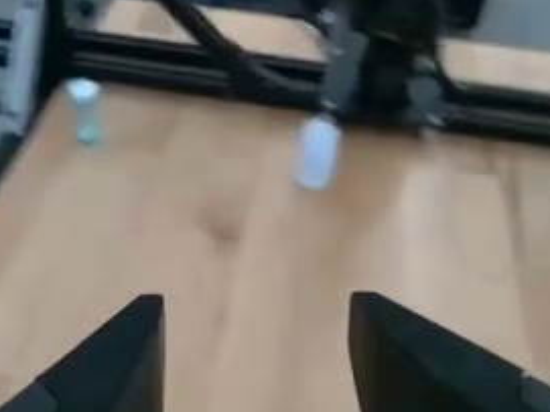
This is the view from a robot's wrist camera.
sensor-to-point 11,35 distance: 76.0 cm
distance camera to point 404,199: 64.3 cm
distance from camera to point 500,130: 72.1 cm
